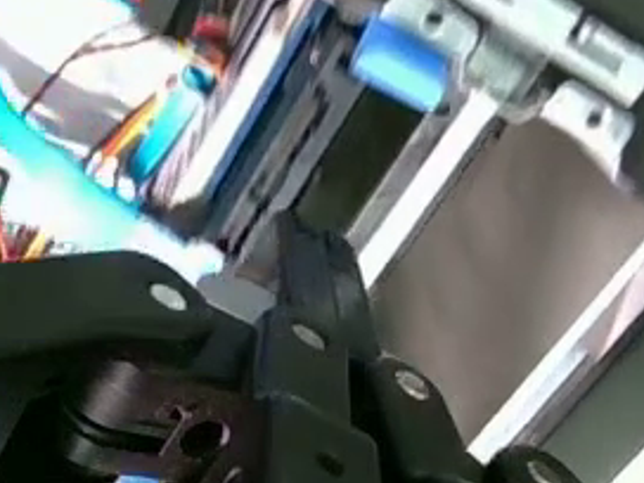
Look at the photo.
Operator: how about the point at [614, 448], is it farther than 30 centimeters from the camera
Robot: nope
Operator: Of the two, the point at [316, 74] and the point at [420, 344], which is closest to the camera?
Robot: the point at [316, 74]
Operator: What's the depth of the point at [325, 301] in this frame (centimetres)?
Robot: around 13.8 centimeters
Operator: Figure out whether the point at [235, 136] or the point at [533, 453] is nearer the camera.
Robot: the point at [533, 453]
